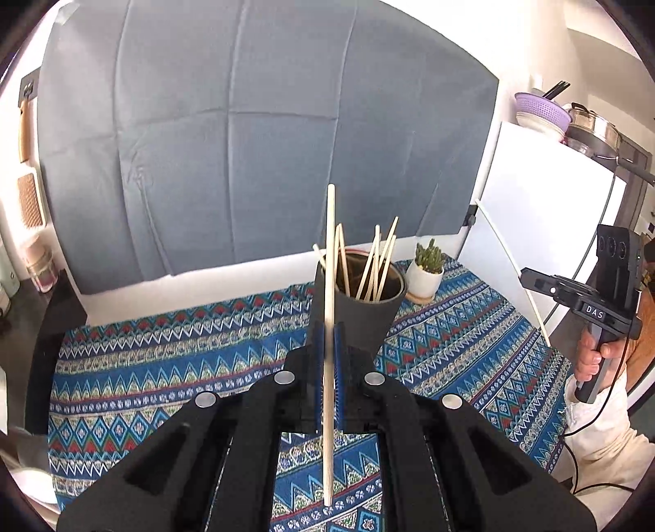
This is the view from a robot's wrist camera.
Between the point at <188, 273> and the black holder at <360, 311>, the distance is 38.6 centimetres.
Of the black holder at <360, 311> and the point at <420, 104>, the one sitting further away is the point at <420, 104>.
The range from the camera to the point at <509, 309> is 52.8 centimetres.
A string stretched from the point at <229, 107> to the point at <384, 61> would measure 32.6 centimetres.
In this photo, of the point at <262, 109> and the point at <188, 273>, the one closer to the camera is the point at <262, 109>.
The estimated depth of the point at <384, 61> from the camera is 38.2 centimetres.
